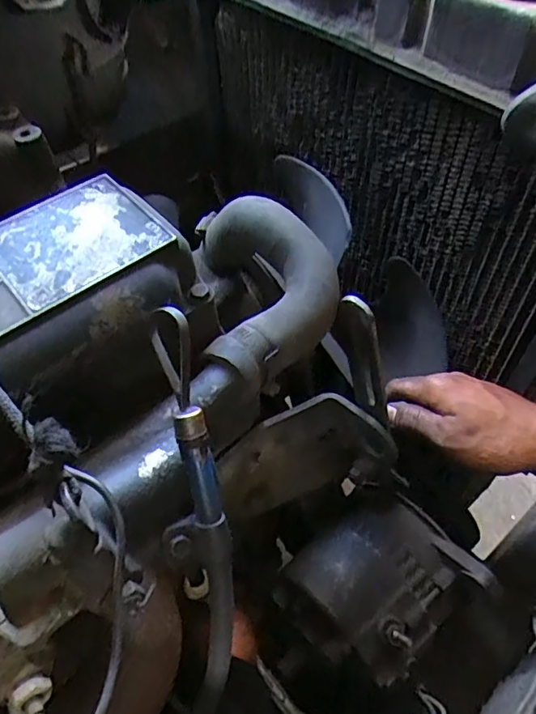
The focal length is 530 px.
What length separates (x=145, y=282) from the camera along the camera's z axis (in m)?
0.275

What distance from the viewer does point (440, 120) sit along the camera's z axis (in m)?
0.412

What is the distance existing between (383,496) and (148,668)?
21.9 centimetres

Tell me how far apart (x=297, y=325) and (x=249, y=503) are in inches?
7.23

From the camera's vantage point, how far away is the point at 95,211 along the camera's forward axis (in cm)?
29.7

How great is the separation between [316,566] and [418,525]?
0.280 ft

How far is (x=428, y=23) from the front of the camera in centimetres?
38.1

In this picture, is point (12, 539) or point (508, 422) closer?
point (12, 539)

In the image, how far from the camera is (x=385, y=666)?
36.8 centimetres

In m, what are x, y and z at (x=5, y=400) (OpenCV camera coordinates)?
(-0.110, 0.018, 0.220)

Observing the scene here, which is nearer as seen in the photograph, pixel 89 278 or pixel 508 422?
pixel 89 278

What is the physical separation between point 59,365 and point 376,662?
0.296m

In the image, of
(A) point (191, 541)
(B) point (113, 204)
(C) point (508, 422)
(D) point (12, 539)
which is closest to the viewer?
(D) point (12, 539)

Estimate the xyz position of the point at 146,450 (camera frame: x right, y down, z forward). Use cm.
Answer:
(-6.2, 4.7, 26.7)

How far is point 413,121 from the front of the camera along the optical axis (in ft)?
1.427

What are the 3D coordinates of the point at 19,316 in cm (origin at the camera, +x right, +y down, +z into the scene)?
(-11.9, -2.0, 25.3)

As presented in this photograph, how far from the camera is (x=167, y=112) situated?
715 millimetres

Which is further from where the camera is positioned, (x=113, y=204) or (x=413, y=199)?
(x=413, y=199)

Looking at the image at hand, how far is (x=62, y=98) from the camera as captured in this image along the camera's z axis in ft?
1.671

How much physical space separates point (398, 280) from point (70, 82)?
1.183 feet

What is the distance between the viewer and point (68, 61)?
48.1 centimetres

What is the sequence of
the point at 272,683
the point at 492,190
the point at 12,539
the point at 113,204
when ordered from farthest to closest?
1. the point at 272,683
2. the point at 492,190
3. the point at 113,204
4. the point at 12,539

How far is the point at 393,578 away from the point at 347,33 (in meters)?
0.433
